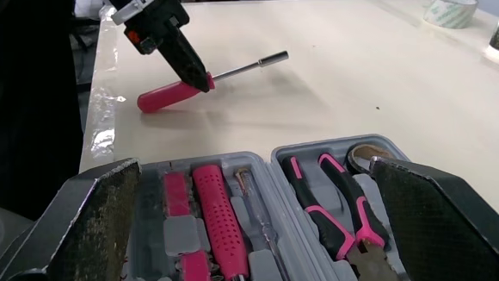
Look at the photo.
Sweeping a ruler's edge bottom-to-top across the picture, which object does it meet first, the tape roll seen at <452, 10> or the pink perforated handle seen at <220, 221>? the pink perforated handle
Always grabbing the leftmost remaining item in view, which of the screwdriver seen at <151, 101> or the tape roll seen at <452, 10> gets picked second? the tape roll
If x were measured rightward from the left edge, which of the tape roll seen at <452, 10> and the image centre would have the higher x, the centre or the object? the object
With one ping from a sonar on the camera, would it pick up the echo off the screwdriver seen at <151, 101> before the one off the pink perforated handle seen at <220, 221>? no
